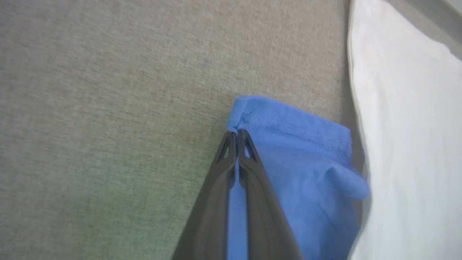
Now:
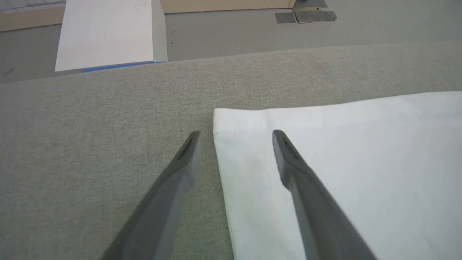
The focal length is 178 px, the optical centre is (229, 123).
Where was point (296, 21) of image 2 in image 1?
out of view
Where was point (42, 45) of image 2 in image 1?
out of view
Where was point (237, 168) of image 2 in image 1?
[357, 23]
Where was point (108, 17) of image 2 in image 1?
out of view
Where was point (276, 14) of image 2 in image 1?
out of view
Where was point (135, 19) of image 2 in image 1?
out of view
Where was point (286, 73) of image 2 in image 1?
out of view
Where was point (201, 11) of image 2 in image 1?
out of view
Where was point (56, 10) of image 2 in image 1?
out of view
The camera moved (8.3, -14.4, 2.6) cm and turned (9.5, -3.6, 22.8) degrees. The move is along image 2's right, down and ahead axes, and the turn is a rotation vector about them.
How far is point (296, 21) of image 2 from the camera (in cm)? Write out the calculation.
In image 1: out of view, so can't triangulate
Estimated depth: about 67.0 cm
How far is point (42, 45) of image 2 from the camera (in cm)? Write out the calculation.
In image 1: out of view, so can't triangulate
Estimated depth: about 56.1 cm
